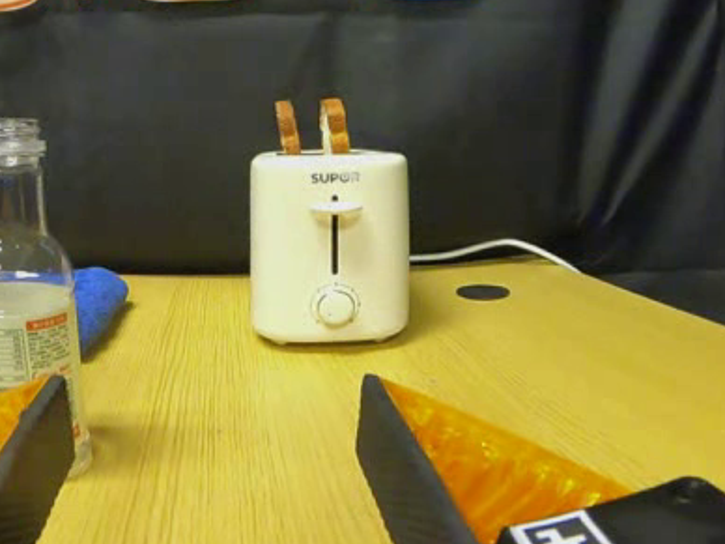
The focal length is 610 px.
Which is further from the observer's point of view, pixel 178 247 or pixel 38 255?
pixel 178 247

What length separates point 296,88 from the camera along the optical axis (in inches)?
24.75

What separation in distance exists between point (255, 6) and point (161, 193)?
269mm

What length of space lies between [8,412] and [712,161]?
810 millimetres

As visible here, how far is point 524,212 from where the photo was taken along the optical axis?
73.3cm

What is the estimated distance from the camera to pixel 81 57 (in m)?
0.559

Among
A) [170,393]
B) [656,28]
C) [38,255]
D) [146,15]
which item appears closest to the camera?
[38,255]

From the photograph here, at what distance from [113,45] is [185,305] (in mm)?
337

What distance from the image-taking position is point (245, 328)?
0.538 metres

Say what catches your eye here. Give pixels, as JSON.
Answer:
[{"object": "water bottle", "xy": [12, 294]}]

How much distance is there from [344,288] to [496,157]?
337mm

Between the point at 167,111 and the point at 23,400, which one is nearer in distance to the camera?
the point at 23,400

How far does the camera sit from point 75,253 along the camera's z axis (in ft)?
2.193

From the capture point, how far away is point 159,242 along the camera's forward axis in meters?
0.683

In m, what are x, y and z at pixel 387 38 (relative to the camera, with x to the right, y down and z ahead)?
(0.037, -0.294, 0.621)

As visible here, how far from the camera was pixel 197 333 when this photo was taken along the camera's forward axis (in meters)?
0.517

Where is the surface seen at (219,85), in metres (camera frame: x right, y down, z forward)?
(-0.156, -0.233, 0.608)

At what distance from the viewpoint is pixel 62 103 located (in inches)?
22.71
